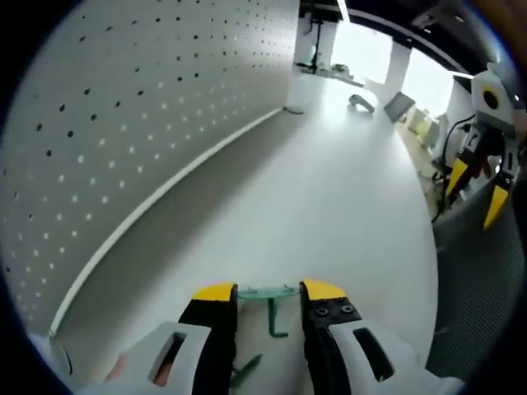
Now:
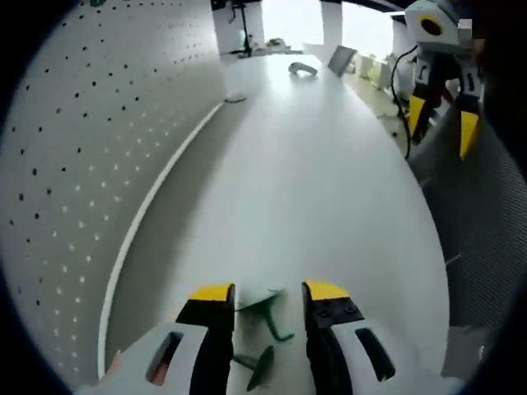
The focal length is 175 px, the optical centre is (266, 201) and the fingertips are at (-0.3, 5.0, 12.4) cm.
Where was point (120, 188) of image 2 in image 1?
[148, 160]
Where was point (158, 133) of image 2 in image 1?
[206, 118]
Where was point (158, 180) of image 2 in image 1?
[188, 165]
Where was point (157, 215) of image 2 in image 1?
[177, 198]
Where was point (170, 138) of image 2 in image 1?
[216, 128]
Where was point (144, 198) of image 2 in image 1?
[168, 178]
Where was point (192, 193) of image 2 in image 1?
[222, 188]
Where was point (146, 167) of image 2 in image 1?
[183, 148]
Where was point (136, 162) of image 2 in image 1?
[173, 139]
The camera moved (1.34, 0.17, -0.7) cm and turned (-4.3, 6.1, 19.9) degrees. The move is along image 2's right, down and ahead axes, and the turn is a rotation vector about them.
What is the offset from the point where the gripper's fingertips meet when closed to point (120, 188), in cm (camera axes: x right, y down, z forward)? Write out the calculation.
Match in image 1: (148, 160)
Lens distortion: too large to triangulate
Depth: about 15.3 cm
Right of the camera: about -17.1 cm
Down from the camera: about -1.5 cm
From the fingertips = (right, down, depth) - fingertips = (-17.1, -1.5, 15.3) - (-0.3, 5.0, 12.4) = (-16.8, -6.5, 2.9) cm
Between the fingers? no
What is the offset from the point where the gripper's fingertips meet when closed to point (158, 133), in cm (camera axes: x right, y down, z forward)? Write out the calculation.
Match in image 1: (206, 118)
Lens distortion: too large to triangulate
Depth: about 20.6 cm
Right of the camera: about -15.7 cm
Down from the camera: about -9.8 cm
From the fingertips = (right, down, depth) - fingertips = (-15.7, -9.8, 20.6) - (-0.3, 5.0, 12.4) = (-15.4, -14.8, 8.2) cm
Between the fingers? no
